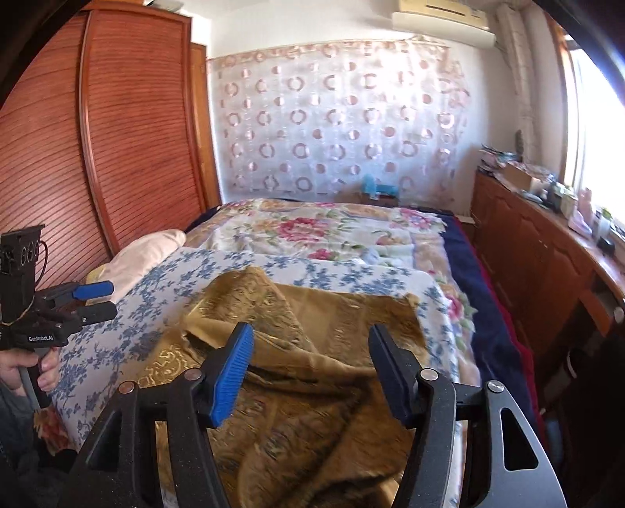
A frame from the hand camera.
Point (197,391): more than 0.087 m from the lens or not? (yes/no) no
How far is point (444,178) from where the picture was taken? 1.67 m
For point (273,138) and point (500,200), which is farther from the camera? point (273,138)
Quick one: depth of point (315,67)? 1.45 m
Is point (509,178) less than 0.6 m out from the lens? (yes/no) no
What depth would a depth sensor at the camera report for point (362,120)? 1.63 m
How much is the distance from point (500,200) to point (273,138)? 1.82 m
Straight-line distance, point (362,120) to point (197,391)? 2.00 m
